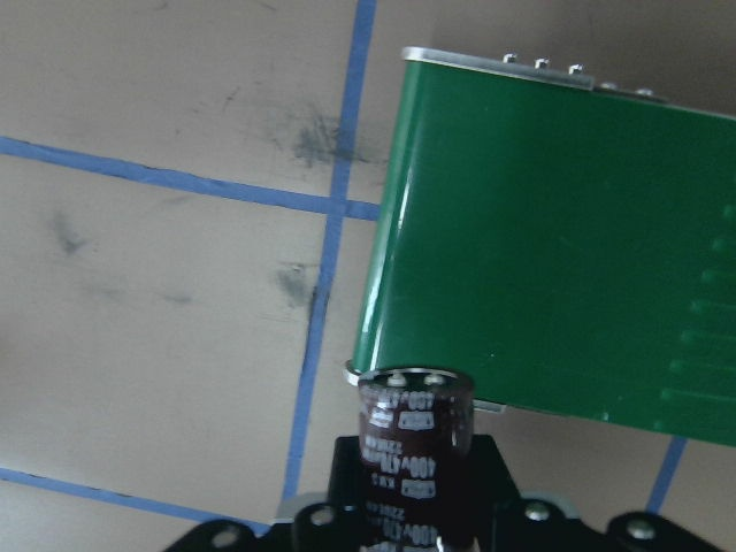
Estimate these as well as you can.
Give me the depth of the point at (x=708, y=506). In centimeters, please. Tell me briefly.
Maybe 35.0 cm.
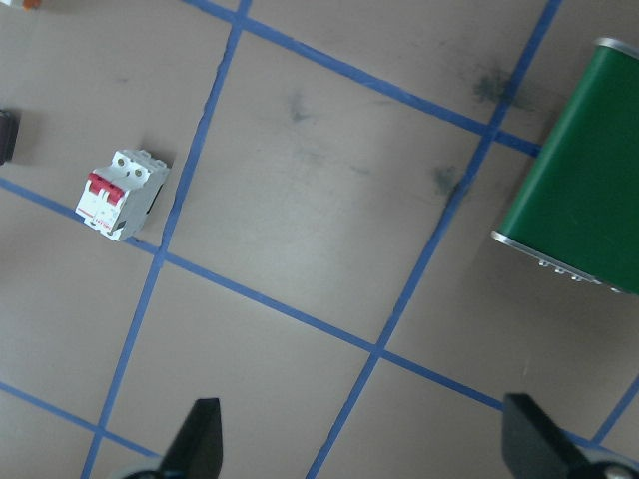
Give me the depth of the point at (x=96, y=157). In centimeters, please. Tell me briefly.
Maybe 45.5 cm.
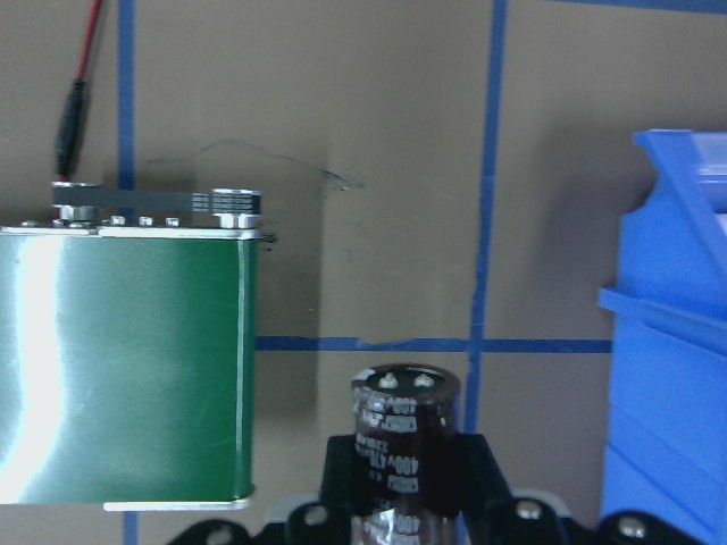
Give me the depth of the point at (x=436, y=346). In centimeters, please. Tell me briefly.
Maybe 37.0 cm.
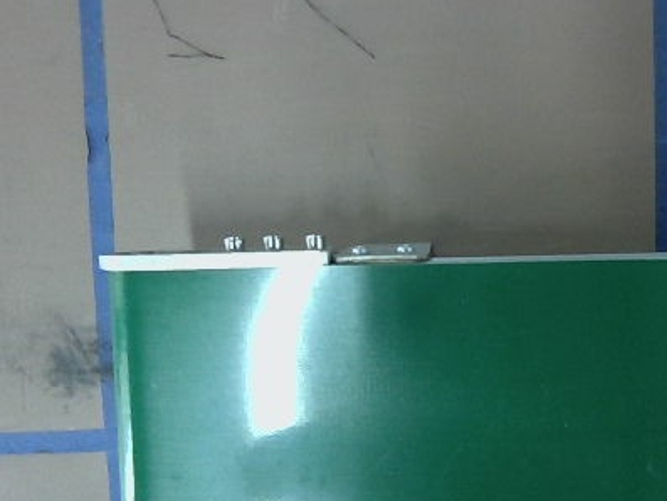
Give me the depth of the point at (x=454, y=138). In centimeters, please. Tell me briefly.
Maybe 32.7 cm.
